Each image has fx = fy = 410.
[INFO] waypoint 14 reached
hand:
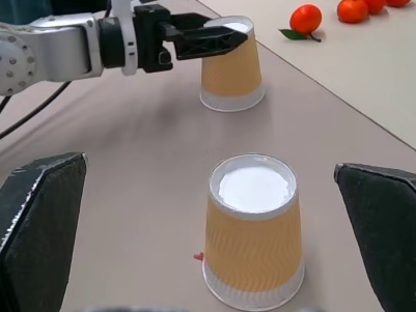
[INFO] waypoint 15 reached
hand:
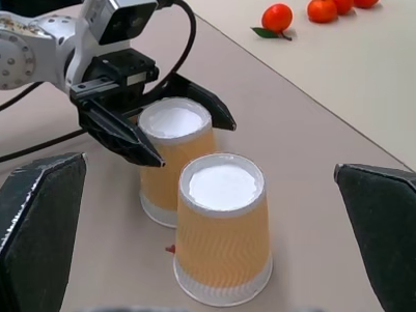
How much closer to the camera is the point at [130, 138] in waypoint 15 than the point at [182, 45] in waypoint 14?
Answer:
10.7 centimetres.
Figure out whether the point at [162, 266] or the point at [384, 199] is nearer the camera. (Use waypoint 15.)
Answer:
The point at [384, 199].
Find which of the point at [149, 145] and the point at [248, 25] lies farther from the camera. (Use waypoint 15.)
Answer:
The point at [248, 25].
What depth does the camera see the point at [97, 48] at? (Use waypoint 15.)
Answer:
Roughly 31.1 centimetres.
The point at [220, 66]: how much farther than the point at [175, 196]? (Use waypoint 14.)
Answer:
Roughly 6.6 centimetres.
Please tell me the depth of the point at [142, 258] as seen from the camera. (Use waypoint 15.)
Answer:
Roughly 30.7 centimetres.
